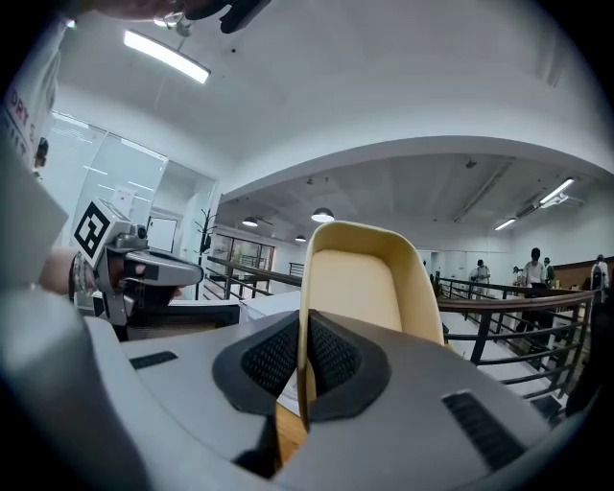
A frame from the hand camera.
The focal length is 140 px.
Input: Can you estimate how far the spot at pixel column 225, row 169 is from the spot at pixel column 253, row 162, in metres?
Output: Close to 0.755 m.
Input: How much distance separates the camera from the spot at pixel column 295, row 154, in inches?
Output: I'd say 56.7 in.
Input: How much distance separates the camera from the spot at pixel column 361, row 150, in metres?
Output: About 1.049 m.
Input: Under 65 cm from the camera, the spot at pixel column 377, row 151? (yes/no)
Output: No
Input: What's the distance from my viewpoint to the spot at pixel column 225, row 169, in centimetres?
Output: Estimated at 227.5 cm.
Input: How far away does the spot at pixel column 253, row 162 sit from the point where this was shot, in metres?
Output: I'd estimate 1.959 m.
